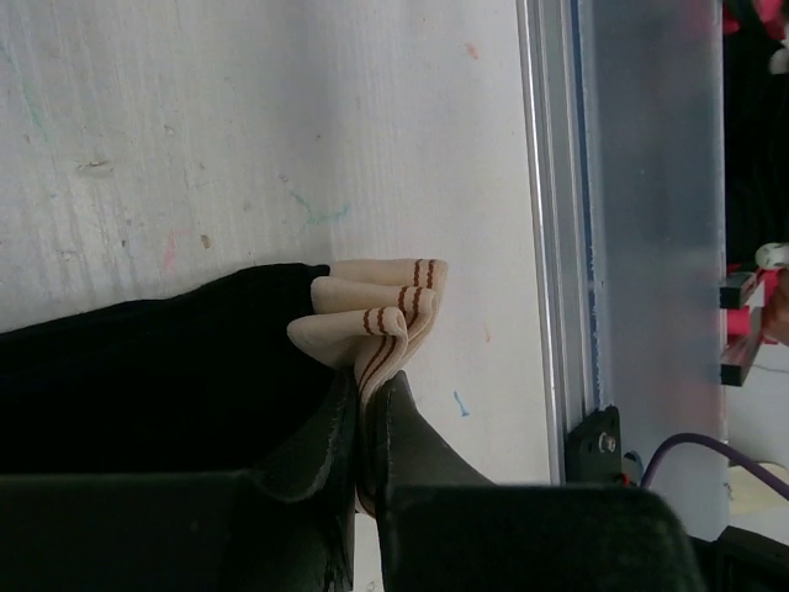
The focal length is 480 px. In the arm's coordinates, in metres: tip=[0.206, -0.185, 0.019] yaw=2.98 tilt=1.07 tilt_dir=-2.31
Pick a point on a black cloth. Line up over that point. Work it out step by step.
Black cloth: pixel (192, 381)
Where the gripper would land: (337, 372)
Error right in the picture ≈ -0.051 m
Error up in the picture ≈ 0.004 m
Picture right, in the arm's axes = (cos(yaw), sin(yaw)) = (cos(2.98), sin(2.98)) = (-0.987, 0.161)
Picture up, in the arm's axes = (-sin(yaw), cos(yaw)) = (-0.161, -0.987)
Move = error right · picture right + error up · picture up = -0.051 · (-0.987, 0.161) + 0.004 · (-0.161, -0.987) = (0.050, -0.012) m
Goal = tip + move = (0.206, -0.185) + (0.050, -0.012) = (0.256, -0.197) m
Length of the move = √(0.050² + (-0.012)²) = 0.051 m
Already lined up (within 0.02 m)? 0.051 ≥ 0.02, so no
